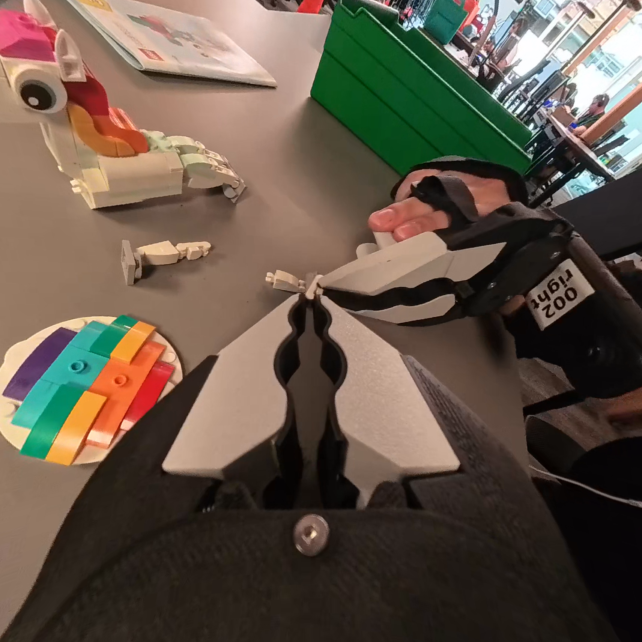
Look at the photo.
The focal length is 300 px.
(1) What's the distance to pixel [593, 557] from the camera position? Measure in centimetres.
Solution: That's 23.0 cm.
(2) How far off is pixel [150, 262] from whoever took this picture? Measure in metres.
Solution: 0.163 m, roughly.
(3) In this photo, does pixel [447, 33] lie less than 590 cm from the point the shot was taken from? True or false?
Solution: True
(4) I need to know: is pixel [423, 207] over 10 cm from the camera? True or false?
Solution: True
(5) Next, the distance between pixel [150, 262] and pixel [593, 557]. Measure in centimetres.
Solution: About 37.5 cm.
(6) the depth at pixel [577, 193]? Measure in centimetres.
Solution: I'd say 416.3 cm.
